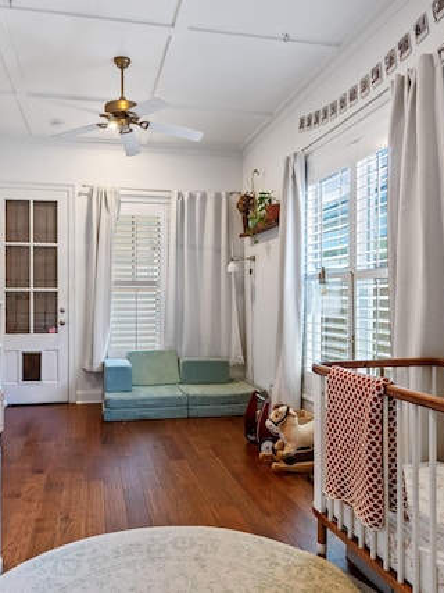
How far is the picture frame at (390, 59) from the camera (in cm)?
242.4
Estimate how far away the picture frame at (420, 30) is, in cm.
218.8
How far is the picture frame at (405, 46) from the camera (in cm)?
231.1
